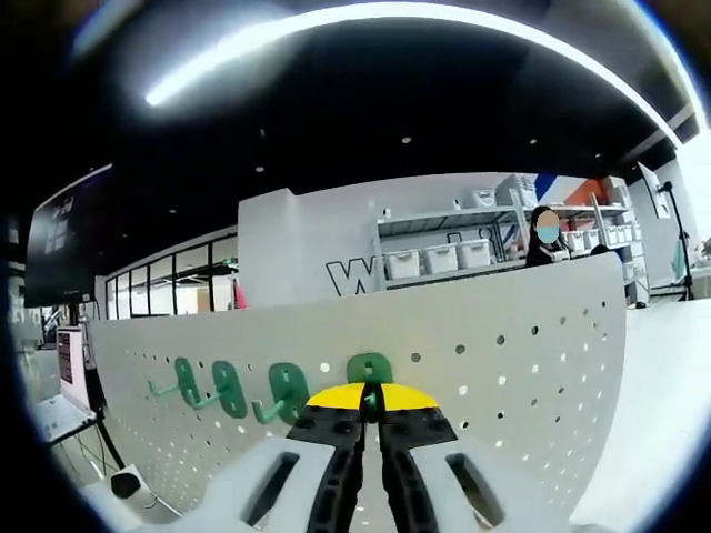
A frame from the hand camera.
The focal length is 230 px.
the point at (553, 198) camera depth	2.62 m
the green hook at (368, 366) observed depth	0.12 m
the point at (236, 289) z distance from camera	2.40 m
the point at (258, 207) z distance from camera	2.69 m
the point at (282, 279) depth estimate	2.56 m
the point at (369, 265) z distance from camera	2.69 m
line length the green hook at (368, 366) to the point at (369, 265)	2.57 m
